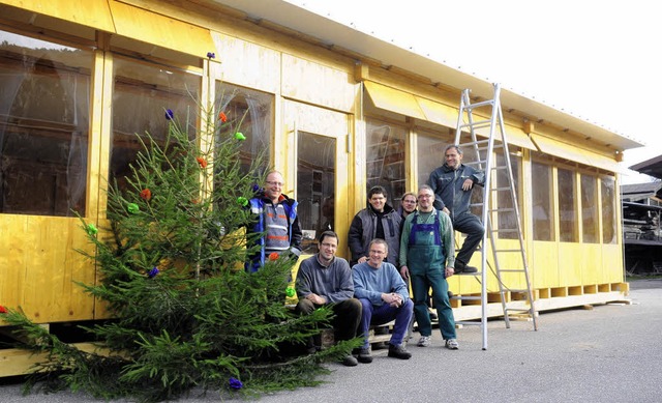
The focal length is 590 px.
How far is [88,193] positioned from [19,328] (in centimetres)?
121

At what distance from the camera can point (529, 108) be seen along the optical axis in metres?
9.99

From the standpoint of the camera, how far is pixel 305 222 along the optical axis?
22.1 ft

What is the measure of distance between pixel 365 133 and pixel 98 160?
11.5 feet

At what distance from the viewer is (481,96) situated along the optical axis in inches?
368

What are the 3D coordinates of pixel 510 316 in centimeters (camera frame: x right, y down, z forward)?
(286, 183, 947)

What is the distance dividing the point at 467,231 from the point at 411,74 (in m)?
2.49

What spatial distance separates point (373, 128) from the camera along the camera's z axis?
775 cm

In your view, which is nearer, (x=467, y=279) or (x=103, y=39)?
(x=103, y=39)

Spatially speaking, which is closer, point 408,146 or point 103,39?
point 103,39

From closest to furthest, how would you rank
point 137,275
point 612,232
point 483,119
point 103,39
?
point 137,275 → point 103,39 → point 483,119 → point 612,232

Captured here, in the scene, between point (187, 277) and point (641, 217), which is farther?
point (641, 217)

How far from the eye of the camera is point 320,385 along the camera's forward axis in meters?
4.70

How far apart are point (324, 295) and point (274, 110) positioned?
220cm

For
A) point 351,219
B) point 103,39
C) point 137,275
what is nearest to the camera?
point 137,275

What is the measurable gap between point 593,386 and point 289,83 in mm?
4316

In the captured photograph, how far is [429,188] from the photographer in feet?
21.8

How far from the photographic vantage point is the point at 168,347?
4.10 m

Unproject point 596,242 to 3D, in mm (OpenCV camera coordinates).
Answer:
(5399, 842, 12086)

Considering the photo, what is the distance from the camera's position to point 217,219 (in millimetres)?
4816

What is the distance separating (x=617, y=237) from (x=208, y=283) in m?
11.0

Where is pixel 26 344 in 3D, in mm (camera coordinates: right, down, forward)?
(-2324, 1089, 4531)

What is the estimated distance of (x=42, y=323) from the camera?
4754mm
